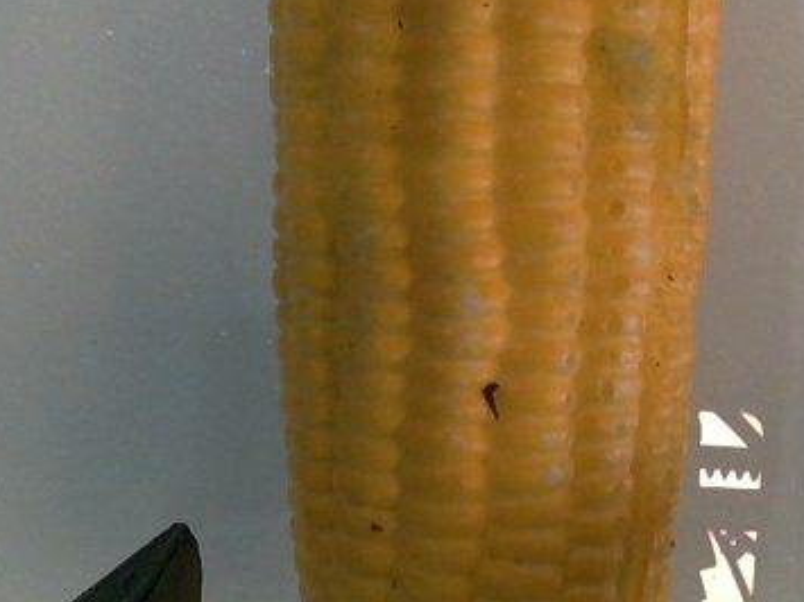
Input: How far are the gripper fingertips from the corn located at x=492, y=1?
Output: around 5.9 cm
